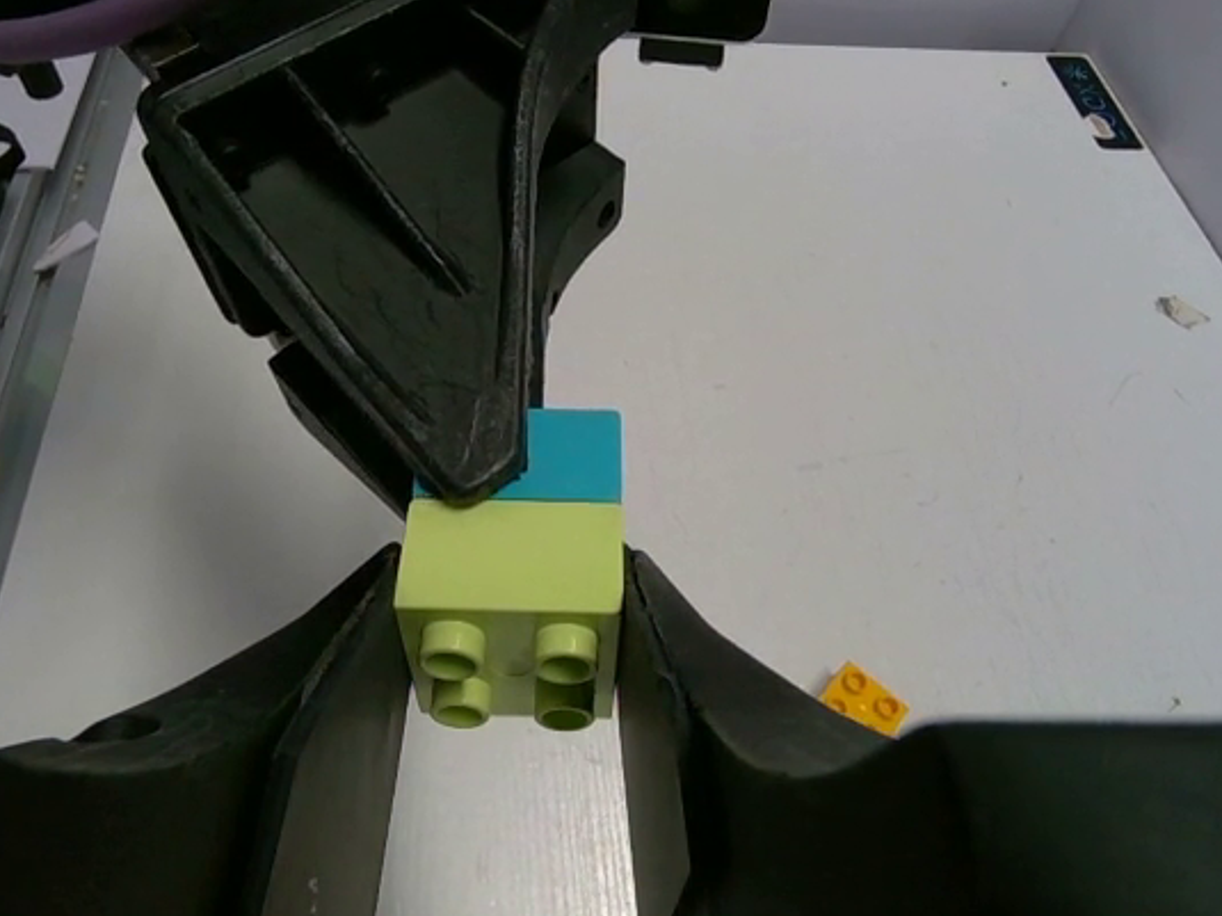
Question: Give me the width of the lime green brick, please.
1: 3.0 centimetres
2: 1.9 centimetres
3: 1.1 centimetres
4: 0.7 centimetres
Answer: 1

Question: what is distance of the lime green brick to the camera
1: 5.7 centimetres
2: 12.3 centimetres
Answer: 2

